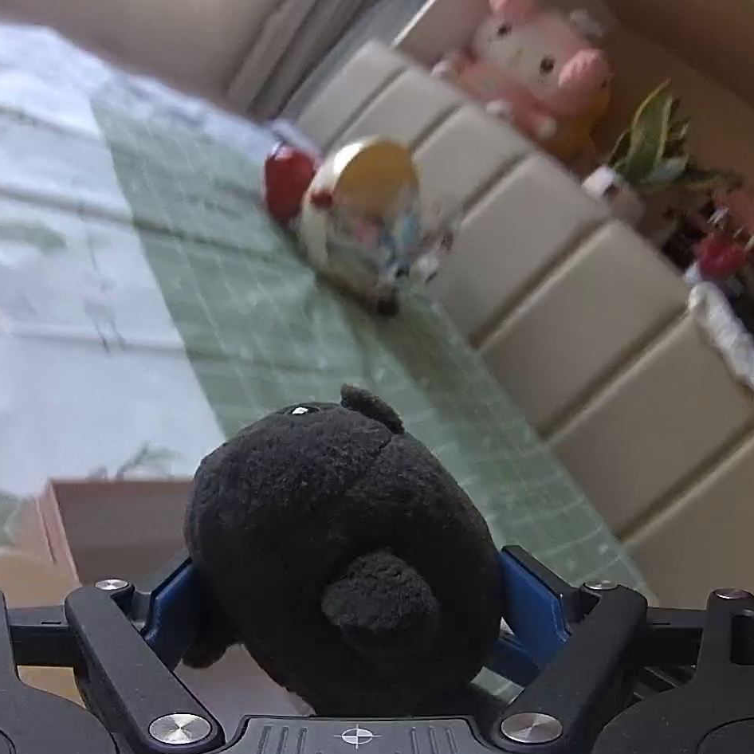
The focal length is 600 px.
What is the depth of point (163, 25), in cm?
162.7
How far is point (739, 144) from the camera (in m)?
1.192
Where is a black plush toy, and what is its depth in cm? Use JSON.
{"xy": [337, 548], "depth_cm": 10.8}
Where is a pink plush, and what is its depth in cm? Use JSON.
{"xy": [532, 66], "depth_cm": 117.8}
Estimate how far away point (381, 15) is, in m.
1.674
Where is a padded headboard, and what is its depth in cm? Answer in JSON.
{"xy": [713, 484], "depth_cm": 69.2}
